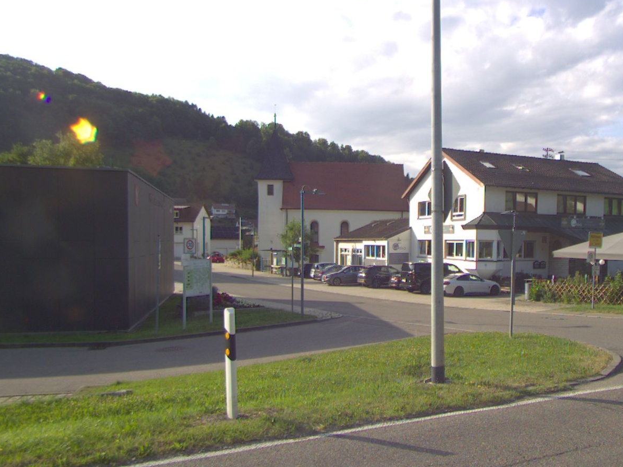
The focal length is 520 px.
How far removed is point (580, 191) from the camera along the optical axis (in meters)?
37.6

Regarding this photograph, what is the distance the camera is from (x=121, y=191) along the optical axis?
1949 centimetres

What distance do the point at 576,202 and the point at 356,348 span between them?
34622mm

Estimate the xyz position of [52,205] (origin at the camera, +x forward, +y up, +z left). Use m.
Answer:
(19.19, 0.93, 9.06)

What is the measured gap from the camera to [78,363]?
1302cm

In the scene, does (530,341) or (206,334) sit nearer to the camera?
(530,341)

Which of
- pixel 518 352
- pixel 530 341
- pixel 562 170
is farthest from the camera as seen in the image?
pixel 562 170

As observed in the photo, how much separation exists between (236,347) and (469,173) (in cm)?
2584

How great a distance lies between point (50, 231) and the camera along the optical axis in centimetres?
1917

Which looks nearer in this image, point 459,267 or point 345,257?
point 459,267

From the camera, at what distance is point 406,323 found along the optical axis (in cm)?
1629

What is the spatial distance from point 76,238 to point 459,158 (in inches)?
1051

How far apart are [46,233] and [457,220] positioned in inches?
1058

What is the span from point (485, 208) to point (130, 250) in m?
23.6

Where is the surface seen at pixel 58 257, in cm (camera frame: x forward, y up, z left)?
(1924, -84, 891)

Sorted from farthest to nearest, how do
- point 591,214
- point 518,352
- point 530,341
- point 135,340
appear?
1. point 591,214
2. point 135,340
3. point 530,341
4. point 518,352

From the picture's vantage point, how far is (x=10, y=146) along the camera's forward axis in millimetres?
63567

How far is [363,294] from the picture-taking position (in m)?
30.9

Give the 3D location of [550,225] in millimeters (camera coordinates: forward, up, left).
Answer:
(34320, 585, -16390)

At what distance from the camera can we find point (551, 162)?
4122cm

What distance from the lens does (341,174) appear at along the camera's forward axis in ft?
232

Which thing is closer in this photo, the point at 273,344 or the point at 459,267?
the point at 273,344

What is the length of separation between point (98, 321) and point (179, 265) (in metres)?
3.93
